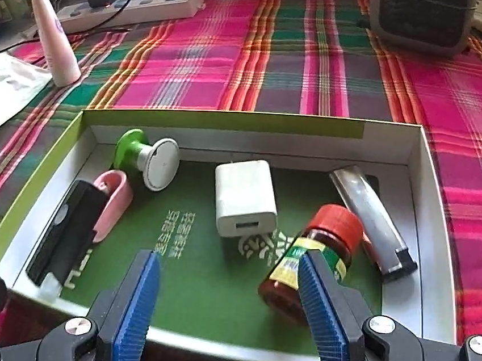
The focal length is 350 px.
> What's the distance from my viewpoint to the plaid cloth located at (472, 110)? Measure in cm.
25.2 cm
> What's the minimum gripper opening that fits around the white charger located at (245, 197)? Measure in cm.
3.2 cm
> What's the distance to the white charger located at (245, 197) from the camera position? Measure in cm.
18.9 cm
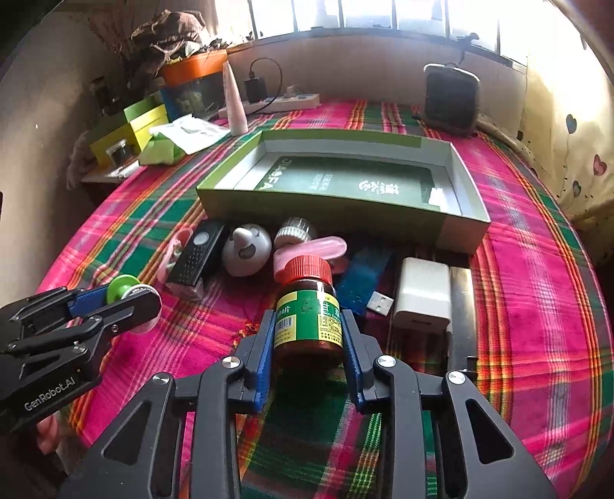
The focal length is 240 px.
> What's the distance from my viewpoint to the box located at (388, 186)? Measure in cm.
21.8 cm
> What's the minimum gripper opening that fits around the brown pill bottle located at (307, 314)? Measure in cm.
2.9 cm
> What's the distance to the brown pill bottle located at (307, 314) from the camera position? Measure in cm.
9.6 cm
